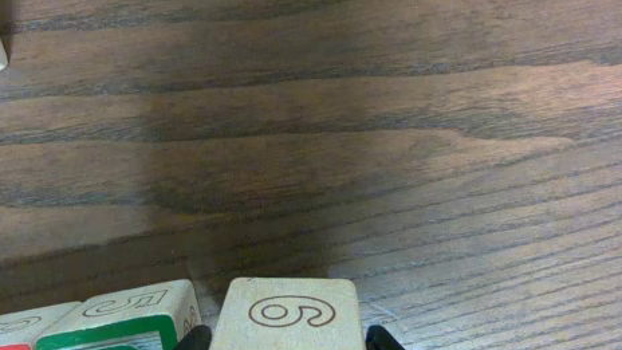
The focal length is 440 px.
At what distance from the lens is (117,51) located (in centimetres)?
11.6

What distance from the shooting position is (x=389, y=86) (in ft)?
0.410

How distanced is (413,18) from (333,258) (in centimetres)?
7.1

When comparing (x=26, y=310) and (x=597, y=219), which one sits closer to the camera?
(x=26, y=310)

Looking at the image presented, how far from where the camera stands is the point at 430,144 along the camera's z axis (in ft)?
0.416

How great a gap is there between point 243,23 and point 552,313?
12.3cm

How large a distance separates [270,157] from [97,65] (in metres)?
0.053

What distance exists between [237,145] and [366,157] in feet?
0.119

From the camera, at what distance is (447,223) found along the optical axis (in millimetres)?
127

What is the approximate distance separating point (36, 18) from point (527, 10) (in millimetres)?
136

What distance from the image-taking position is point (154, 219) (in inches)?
4.61

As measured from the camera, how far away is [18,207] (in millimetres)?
112

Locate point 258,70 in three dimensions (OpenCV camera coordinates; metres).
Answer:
(-0.015, -0.029, 0.120)

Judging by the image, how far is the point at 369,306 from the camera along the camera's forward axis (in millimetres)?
125

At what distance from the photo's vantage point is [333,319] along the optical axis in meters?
0.086

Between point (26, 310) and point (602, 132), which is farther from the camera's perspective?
point (602, 132)

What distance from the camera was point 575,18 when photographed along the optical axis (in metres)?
0.132

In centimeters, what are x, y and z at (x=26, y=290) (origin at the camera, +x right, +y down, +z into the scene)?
(-7.9, 3.2, 11.3)

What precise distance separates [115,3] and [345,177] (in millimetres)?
78

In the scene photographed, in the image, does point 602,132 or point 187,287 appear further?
point 602,132

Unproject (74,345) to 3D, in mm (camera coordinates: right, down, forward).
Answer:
(-50, 36, 86)
